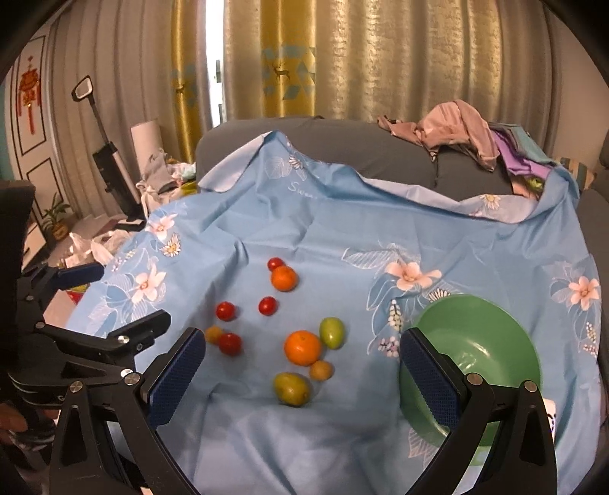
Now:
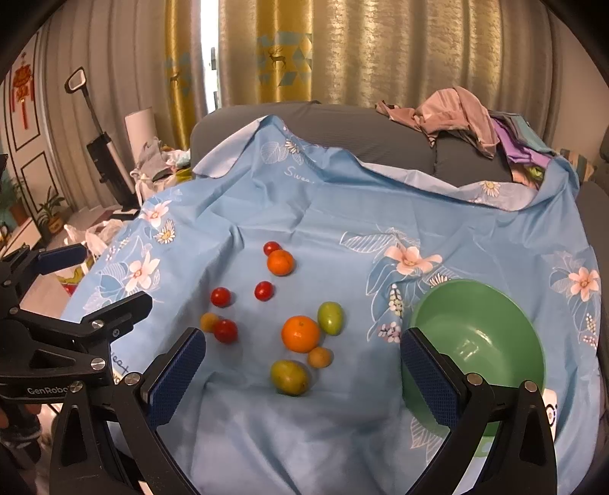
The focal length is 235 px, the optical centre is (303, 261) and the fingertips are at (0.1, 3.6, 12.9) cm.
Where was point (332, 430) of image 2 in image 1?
[334, 439]
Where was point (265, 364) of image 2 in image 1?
[268, 376]
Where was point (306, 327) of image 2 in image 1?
[308, 341]
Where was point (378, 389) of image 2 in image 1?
[377, 400]
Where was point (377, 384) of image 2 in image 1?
[376, 395]
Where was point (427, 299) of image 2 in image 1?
[426, 313]
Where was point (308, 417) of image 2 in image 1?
[310, 426]
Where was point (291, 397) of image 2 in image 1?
[293, 407]
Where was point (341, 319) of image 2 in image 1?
[342, 334]
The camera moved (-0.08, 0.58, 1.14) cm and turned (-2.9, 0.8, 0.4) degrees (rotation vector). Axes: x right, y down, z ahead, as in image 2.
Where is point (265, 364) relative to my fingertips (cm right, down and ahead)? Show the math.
Match in image 1: (268, 376)
Lens distortion: small
Without the rotation = (268, 376) rotated by (2.9, -0.8, -0.4) degrees = (266, 362)
Parallax in y = 362 - 364 = -2 px, too small to triangulate
Estimated depth ≈ 25.8 cm
Right of the camera ≈ -4.4 cm
Down from the camera ≈ 12.3 cm
Offset = (right, down, depth) - fingertips = (-4.4, 12.3, 25.8) - (0.1, 3.6, 12.9) = (-4.5, 8.7, 12.9) cm
If I closed now, would that point be between the fingertips? no
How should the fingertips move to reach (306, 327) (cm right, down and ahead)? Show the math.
Match in image 1: (308, 341)
Lens distortion: small
Without the rotation = (308, 341) rotated by (2.9, -0.8, -0.4) degrees = (305, 328)
Parallax in x = 305 - 306 = -1 px, too small to triangulate
Estimated depth ≈ 25.9 cm
Right of the camera ≈ 0.4 cm
Down from the camera ≈ 7.5 cm
Offset = (right, down, depth) - fingertips = (0.4, 7.5, 25.9) - (0.1, 3.6, 12.9) = (0.3, 3.9, 13.0) cm
If I closed now, would that point be between the fingertips? no
